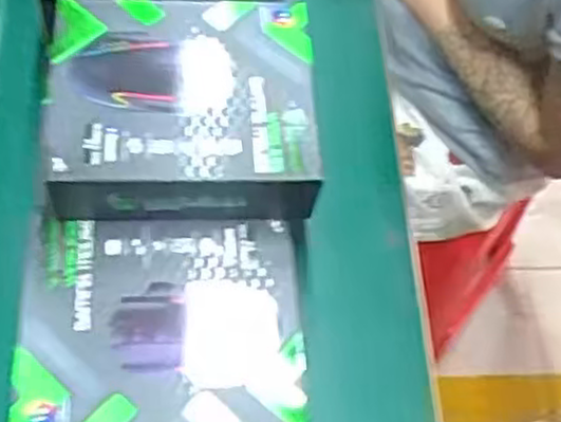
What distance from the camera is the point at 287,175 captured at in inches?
20.97

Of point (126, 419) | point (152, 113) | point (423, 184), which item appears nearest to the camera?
point (126, 419)

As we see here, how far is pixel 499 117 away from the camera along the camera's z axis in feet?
2.615

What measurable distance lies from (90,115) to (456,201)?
0.492 m

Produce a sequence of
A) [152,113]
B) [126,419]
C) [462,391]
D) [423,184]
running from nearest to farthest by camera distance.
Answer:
[126,419] < [152,113] < [423,184] < [462,391]

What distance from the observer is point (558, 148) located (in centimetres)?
74.5

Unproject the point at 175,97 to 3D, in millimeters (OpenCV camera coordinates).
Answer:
(-71, -77, 553)

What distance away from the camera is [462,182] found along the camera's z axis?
0.884m

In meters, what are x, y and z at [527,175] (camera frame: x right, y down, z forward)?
(0.261, -0.038, 0.872)

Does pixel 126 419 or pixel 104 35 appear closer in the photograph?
pixel 126 419

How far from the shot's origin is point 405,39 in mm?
838

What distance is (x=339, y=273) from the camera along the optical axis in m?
0.632

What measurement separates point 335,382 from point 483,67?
0.347m

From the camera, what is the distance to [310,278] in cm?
62.8

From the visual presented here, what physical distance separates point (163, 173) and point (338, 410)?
0.699 ft

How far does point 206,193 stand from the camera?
0.535m

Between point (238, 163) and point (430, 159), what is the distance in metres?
0.394

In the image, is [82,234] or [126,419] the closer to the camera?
[126,419]

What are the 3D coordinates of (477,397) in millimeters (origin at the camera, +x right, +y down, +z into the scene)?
(321, 304, 1352)

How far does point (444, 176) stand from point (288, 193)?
0.380m

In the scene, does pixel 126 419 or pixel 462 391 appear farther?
pixel 462 391

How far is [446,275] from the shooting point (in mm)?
1191

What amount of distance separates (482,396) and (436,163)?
0.616m
